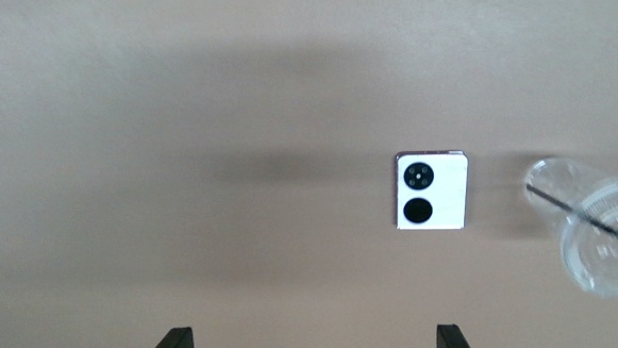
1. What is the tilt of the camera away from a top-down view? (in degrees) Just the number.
19
